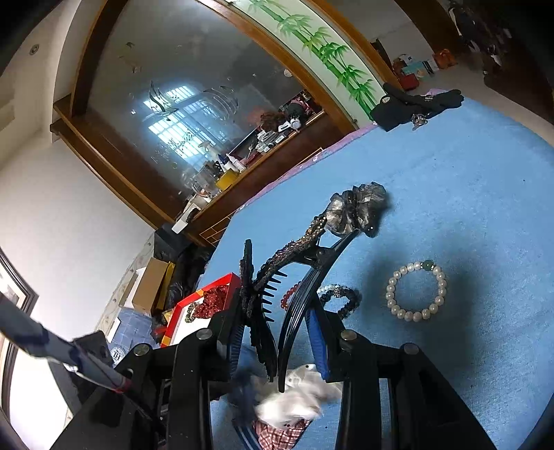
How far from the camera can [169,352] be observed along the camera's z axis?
0.229 feet

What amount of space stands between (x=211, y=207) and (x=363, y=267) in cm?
97.7

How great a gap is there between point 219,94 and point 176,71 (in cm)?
28.2

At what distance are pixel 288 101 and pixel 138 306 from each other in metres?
1.305

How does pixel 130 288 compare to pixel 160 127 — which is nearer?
pixel 160 127

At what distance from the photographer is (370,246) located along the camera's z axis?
0.266 m

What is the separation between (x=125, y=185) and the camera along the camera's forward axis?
1328mm

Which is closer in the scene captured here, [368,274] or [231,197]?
[368,274]

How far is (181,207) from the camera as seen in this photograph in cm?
144.3

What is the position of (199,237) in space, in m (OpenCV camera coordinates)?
(-0.508, -0.015, 1.405)

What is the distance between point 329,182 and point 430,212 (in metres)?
0.277

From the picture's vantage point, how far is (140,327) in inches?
44.91

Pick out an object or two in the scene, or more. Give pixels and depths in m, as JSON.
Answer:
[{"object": "rhinestone hair clip", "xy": [294, 256], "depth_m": 0.118}]

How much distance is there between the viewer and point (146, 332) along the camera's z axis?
1.145 meters

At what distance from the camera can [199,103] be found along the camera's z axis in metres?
0.849

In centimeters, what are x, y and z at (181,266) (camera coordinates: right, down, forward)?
(-58.3, 17.4, 126.0)

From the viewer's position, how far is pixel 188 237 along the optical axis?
146.9 cm

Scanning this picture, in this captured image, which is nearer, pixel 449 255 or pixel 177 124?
pixel 449 255
